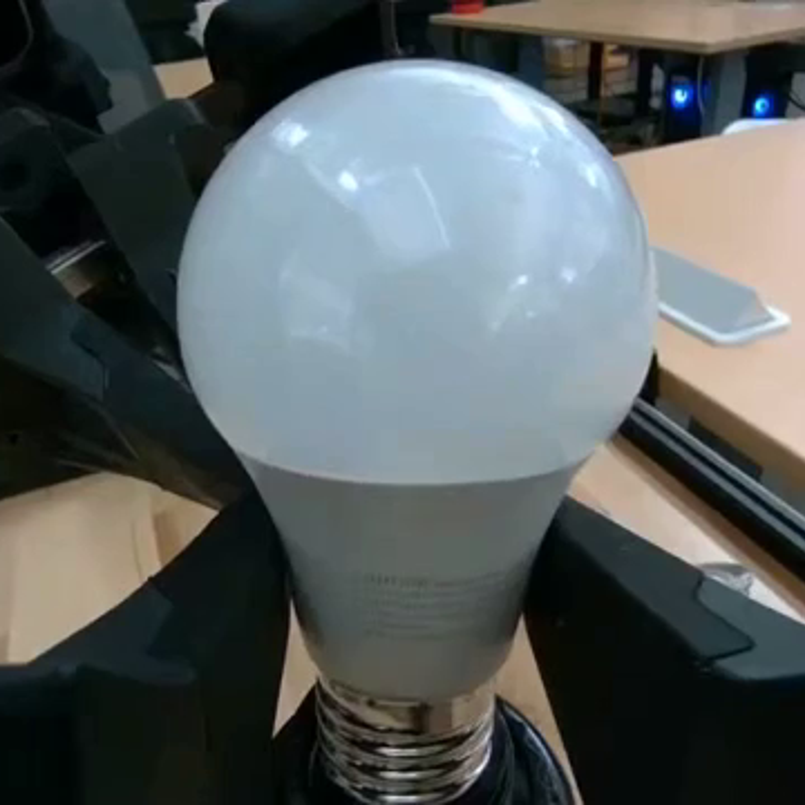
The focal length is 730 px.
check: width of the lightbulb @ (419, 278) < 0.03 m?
no

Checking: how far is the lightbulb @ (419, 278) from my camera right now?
Its depth is about 0.069 m.

